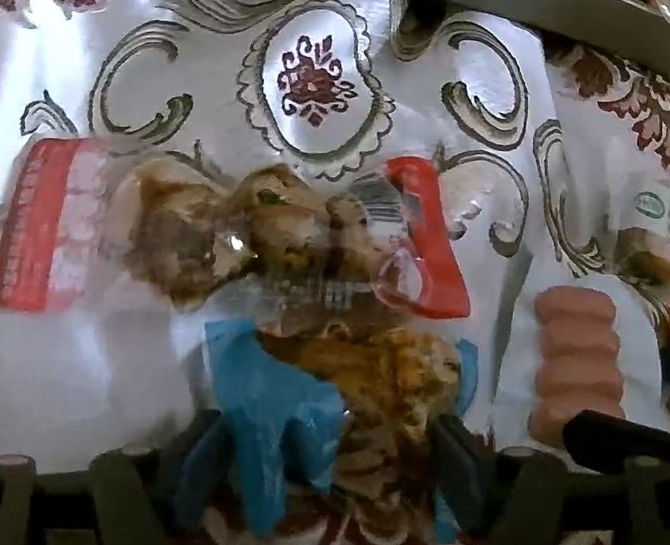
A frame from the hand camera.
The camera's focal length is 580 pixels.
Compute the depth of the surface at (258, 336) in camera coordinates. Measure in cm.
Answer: about 16 cm
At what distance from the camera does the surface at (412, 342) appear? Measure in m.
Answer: about 0.17 m
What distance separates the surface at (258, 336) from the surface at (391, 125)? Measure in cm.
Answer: about 9 cm
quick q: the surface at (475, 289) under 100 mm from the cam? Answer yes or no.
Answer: no
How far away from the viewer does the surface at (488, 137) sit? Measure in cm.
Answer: about 21 cm
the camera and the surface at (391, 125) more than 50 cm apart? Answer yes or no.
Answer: no
